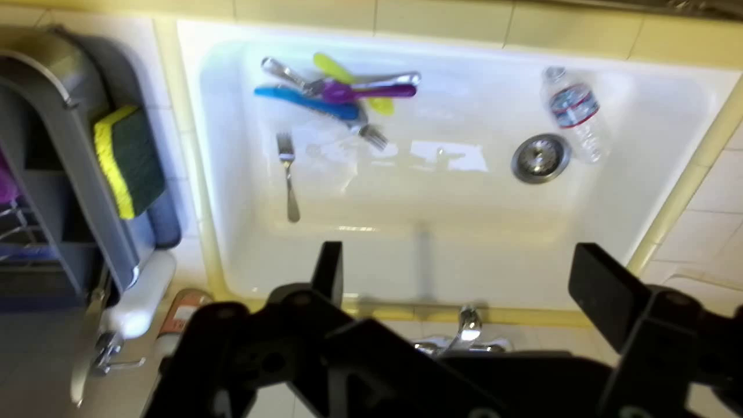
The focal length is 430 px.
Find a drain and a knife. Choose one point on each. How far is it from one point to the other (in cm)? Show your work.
Drain: at (539, 158), depth ≈ 81.1 cm
Knife: at (87, 343), depth ≈ 51.1 cm
Offset across the image ≈ 70.6 cm
Depth offset = 81.1 − 51.1 = 30.0 cm
Straight-line distance = √(offset across the image² + depth offset²) = √(70.6² + 30.0²) = 76.7 cm
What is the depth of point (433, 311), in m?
0.801
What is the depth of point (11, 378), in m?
0.642
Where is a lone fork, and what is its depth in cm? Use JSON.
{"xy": [288, 173], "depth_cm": 79.7}
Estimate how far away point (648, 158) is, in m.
0.723
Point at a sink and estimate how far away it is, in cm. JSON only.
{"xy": [482, 273], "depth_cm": 85.1}
